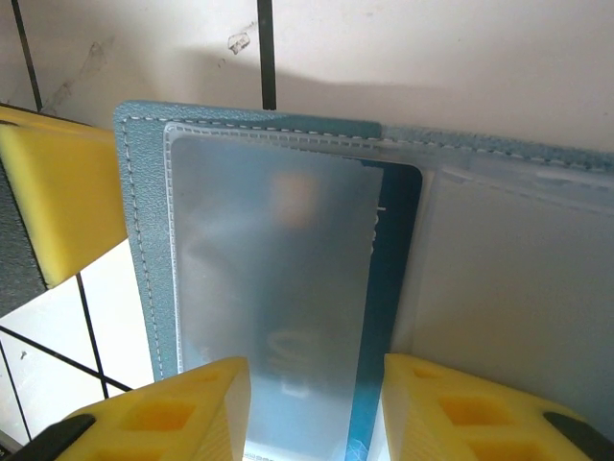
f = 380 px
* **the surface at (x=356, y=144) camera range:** 80 millimeters
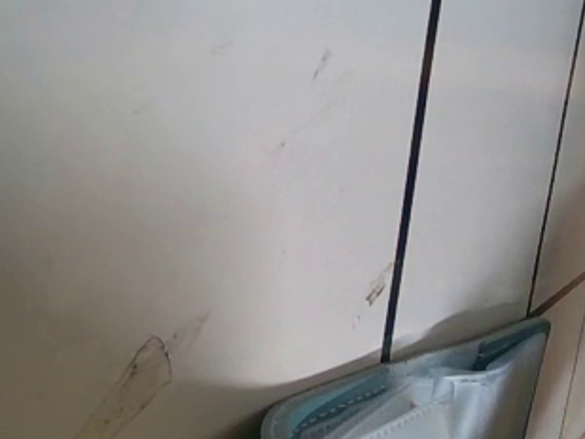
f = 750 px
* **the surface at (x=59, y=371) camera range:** 66 millimeters
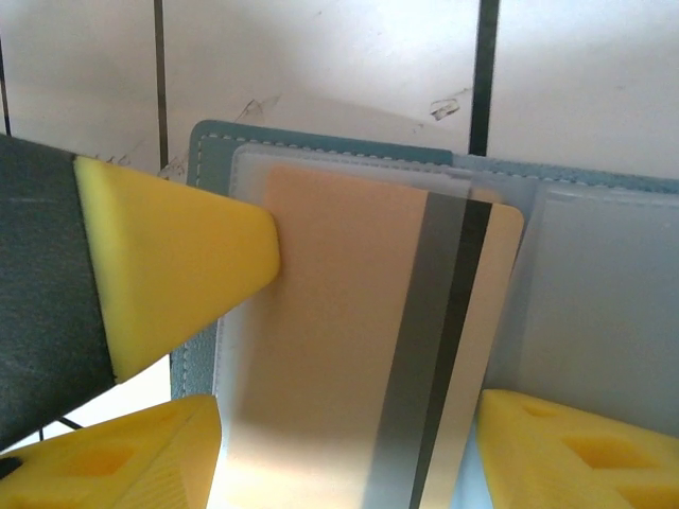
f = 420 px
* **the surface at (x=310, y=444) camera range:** 106 millimeters
